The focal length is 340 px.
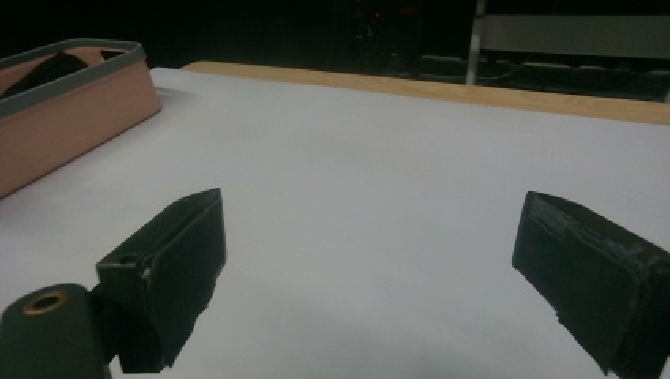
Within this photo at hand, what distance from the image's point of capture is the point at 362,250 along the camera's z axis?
0.833 ft

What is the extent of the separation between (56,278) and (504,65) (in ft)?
7.049

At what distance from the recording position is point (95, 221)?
1.037 feet

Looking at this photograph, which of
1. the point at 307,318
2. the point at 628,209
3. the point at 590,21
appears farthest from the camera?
the point at 590,21

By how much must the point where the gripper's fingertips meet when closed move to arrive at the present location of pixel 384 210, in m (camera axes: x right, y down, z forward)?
(0.032, 0.011, 0.170)

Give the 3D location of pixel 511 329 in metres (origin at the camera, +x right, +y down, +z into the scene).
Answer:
(0.101, 0.080, 0.195)

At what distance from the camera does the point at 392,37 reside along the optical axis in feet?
6.431

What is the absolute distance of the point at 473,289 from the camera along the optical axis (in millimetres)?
217

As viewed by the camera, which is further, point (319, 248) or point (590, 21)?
point (590, 21)

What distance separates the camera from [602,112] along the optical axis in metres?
0.394

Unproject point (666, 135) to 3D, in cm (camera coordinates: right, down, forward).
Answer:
(30.7, -5.0, 31.6)

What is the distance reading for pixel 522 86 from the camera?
171.5 cm

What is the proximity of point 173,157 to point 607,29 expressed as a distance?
5.357 feet

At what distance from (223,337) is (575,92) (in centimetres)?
192.8

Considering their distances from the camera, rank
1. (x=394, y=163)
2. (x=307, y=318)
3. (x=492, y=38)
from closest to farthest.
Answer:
(x=307, y=318) → (x=394, y=163) → (x=492, y=38)

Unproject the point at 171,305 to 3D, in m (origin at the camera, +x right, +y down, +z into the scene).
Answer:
(-0.032, 0.023, 0.067)

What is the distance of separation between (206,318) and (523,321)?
0.642 ft

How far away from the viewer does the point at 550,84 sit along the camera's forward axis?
1.691 metres

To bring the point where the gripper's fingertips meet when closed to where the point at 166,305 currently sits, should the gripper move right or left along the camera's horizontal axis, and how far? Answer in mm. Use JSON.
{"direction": "left", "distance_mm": 41}

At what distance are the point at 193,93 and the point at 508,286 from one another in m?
0.503

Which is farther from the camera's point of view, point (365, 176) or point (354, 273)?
point (365, 176)

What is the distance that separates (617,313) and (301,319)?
0.179m

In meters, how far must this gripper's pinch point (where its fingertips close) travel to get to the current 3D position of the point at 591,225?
0.061

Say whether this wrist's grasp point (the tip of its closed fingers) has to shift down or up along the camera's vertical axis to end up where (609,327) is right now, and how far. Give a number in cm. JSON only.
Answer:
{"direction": "down", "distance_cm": 2.0}

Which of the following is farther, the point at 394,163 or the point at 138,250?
the point at 394,163

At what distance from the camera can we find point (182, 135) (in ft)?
1.417

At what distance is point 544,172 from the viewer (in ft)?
0.970
